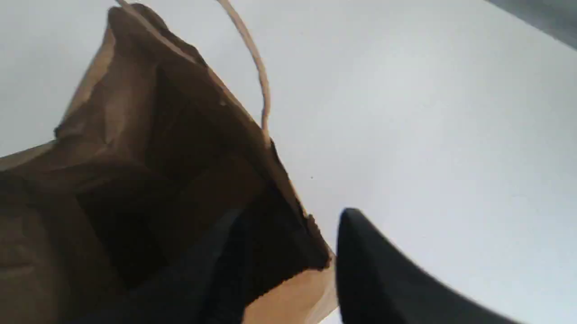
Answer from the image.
Operator: Distance from camera: which is greater, the spot at x=350, y=28 or the spot at x=139, y=213?
Robot: the spot at x=350, y=28
Operator: What's the camera's distance to the spot at x=265, y=26? No need to be exact.
Robot: 532 mm
Operator: Could you tell me how far apart the spot at x=457, y=199 and the spot at x=345, y=103 really are? No need to be exact.
Robot: 158 mm
Operator: Can you tell me which is farther away, the spot at x=457, y=199 or the spot at x=226, y=66?
Robot: the spot at x=226, y=66
Operator: What is the Euclidean distance between the spot at x=350, y=28 and the spot at x=265, y=26? No need to be exact.
Robot: 109 mm
Operator: Tell me the distance between the spot at x=139, y=213 and the spot at x=226, y=66. No need to be exact.
Robot: 207 mm
